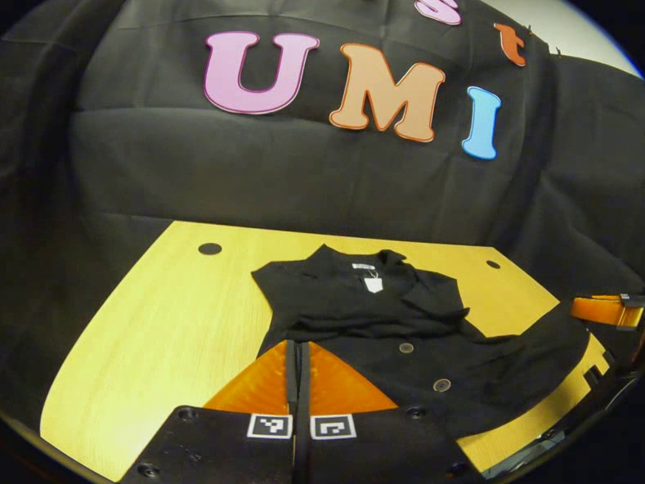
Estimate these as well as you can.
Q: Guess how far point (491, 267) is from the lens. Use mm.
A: 698mm.
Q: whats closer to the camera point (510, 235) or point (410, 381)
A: Point (410, 381).
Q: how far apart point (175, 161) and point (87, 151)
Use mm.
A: 334mm.
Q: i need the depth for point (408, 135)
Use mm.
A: 662mm.
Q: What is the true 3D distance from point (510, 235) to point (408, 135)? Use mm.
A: 583mm.
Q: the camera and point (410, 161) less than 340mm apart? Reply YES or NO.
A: NO.
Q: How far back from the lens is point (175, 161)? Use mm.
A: 592mm.
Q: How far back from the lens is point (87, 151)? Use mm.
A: 492mm.
